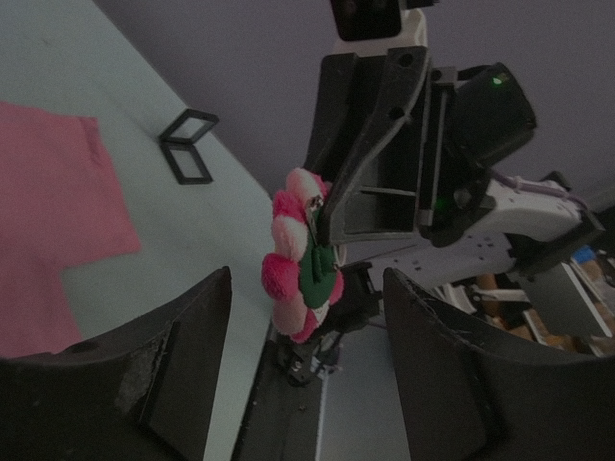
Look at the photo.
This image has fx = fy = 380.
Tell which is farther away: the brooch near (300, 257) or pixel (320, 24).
pixel (320, 24)
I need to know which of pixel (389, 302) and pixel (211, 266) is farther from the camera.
pixel (211, 266)
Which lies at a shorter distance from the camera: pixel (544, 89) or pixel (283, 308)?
pixel (283, 308)
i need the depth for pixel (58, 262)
34.6 centimeters
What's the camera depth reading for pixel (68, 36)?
51.3 centimeters
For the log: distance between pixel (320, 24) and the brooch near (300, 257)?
63.7 centimeters
